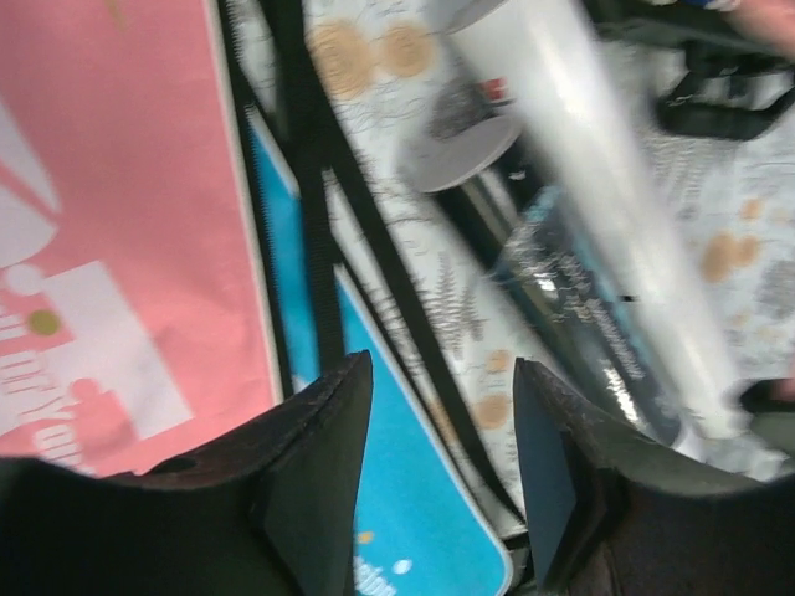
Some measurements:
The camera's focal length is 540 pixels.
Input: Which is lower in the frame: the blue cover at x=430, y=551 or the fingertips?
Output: The blue cover at x=430, y=551
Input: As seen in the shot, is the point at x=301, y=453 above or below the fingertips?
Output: Below
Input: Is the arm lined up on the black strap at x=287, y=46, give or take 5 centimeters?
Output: No
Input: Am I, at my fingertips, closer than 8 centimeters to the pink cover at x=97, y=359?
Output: No
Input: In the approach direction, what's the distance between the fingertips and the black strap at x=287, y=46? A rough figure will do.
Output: Approximately 19 centimeters
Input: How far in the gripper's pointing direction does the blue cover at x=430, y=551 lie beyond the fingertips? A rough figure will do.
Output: Approximately 2 centimeters
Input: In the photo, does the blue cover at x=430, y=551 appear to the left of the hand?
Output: Yes
